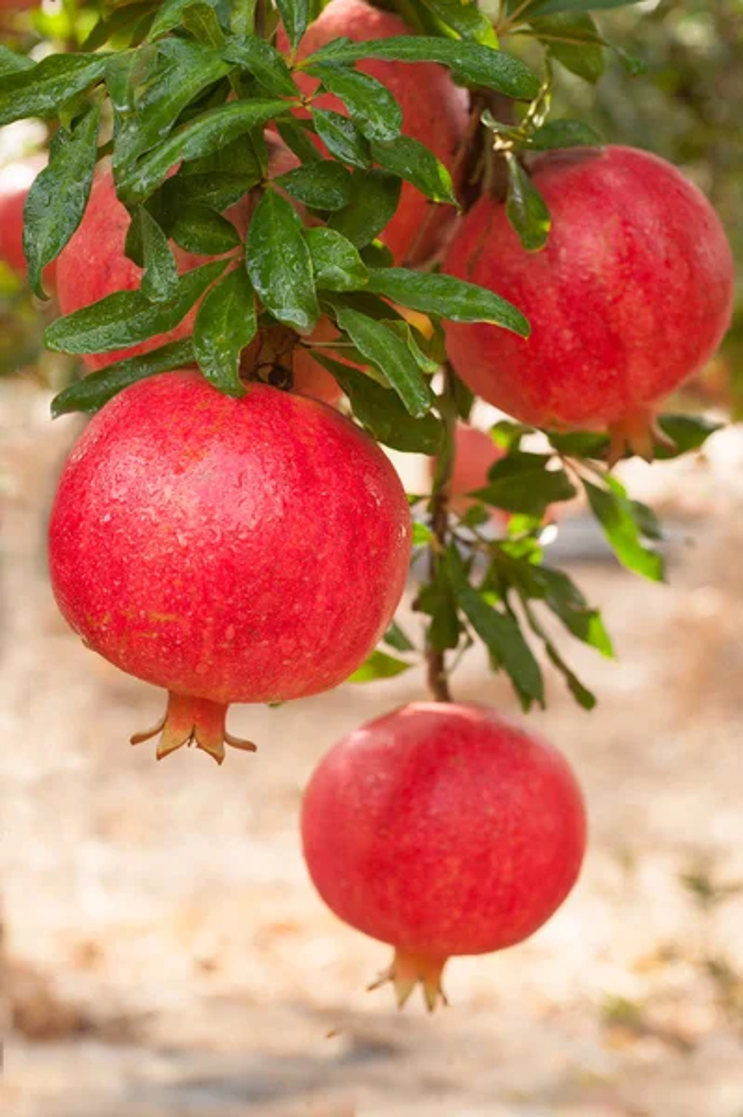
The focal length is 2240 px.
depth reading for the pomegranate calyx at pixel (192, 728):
23 inches
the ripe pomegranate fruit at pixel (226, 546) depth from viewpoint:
22 inches
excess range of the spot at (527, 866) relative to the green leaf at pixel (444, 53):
6 inches
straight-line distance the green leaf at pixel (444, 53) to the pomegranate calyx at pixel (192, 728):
8 inches
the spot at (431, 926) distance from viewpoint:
29 inches
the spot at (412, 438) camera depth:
25 inches
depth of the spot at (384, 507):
23 inches
